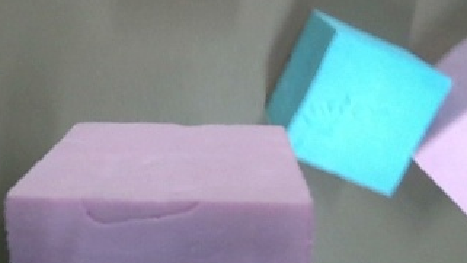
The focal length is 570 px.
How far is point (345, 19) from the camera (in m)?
0.302
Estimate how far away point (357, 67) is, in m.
0.248
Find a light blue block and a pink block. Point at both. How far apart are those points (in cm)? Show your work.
Light blue block: pixel (355, 100), depth ~ 25.3 cm
Pink block: pixel (162, 236), depth ~ 11.1 cm
Gap across the image ~ 7.8 cm
Depth gap = 25.3 - 11.1 = 14.2 cm
Straight-line distance = sqrt(gap across the image**2 + depth gap**2) = sqrt(7.8**2 + 14.2**2) = 16.2 cm
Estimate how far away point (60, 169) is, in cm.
12.4
